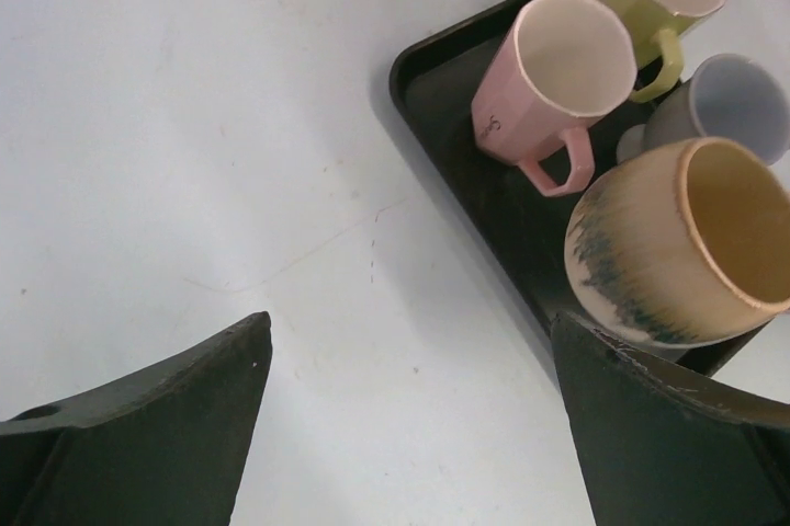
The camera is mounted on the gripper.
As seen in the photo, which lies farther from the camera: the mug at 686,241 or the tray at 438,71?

The tray

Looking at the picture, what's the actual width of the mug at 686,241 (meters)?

0.114 meters

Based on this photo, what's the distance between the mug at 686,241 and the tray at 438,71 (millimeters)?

261 millimeters

